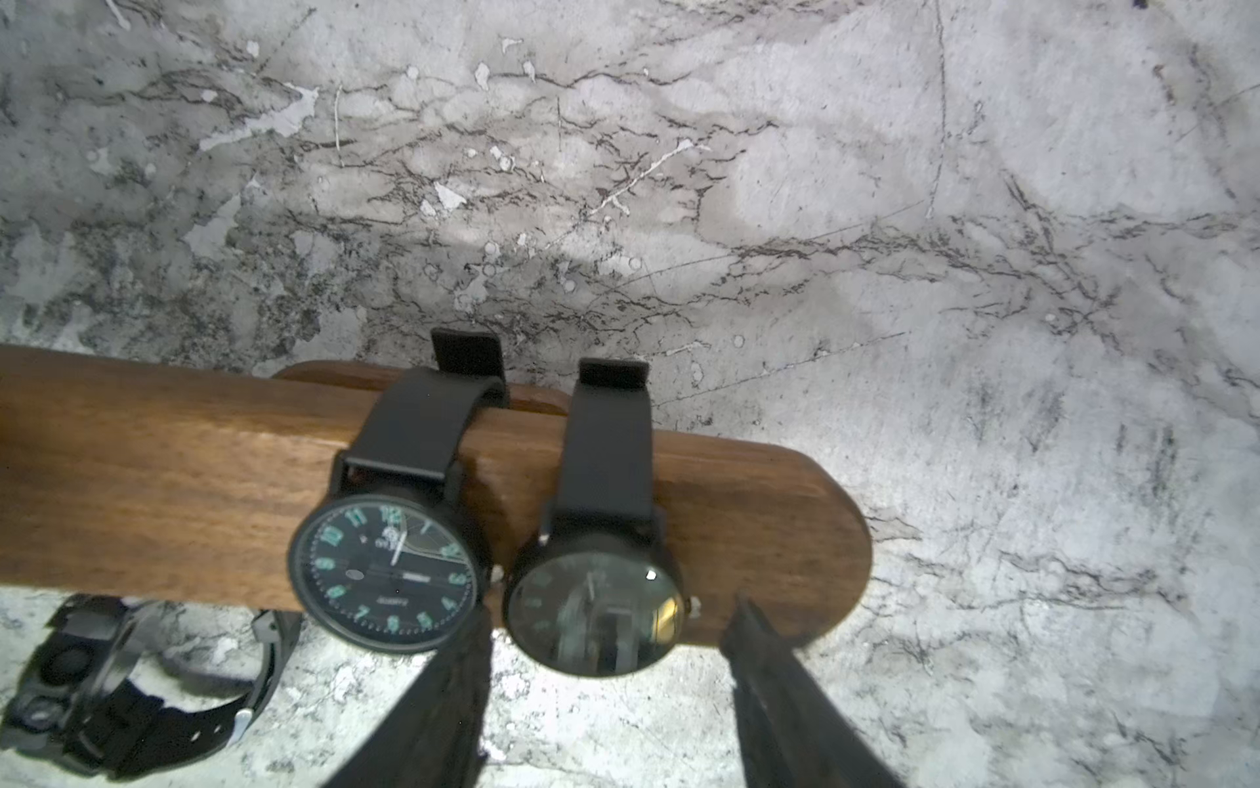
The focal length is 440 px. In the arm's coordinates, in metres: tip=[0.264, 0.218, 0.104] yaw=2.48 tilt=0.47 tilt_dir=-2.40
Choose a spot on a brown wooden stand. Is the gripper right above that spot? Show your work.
Brown wooden stand: pixel (164, 469)
Going straight down, the gripper lands at: (616, 633)
Error right in the picture ~ -0.096 m
Error up in the picture ~ 0.032 m
Picture right, in the arm's axes = (cos(yaw), sin(yaw)) = (cos(2.48), sin(2.48)) = (-0.789, 0.614)
Picture up, in the arm's axes = (-sin(yaw), cos(yaw)) = (-0.614, -0.789)
Move = error right * picture right + error up * picture up = -0.096 * (-0.789, 0.614) + 0.032 * (-0.614, -0.789) = (0.056, -0.084) m
Target = tip + move = (0.264, 0.218) + (0.056, -0.084) = (0.320, 0.134) m
Length of the move = sqrt(0.056**2 + (-0.084)**2) = 0.101 m
Lined up (within 0.02 m)? 0.101 >= 0.02, so no
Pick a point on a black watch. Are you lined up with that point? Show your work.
Black watch: pixel (111, 737)
Going straight down, the gripper lands at: (616, 633)
Error right in the picture ~ -0.169 m
Error up in the picture ~ -0.067 m
Picture right, in the arm's axes = (cos(yaw), sin(yaw)) = (cos(2.48), sin(2.48)) = (-0.789, 0.614)
Picture up, in the arm's axes = (-sin(yaw), cos(yaw)) = (-0.614, -0.789)
Move = error right * picture right + error up * picture up = -0.169 * (-0.789, 0.614) + (-0.067) * (-0.614, -0.789) = (0.174, -0.051) m
Target = tip + move = (0.264, 0.218) + (0.174, -0.051) = (0.438, 0.167) m
Length of the move = sqrt(0.174**2 + (-0.051)**2) = 0.181 m
Lined up (within 0.02 m)? 0.181 >= 0.02, so no
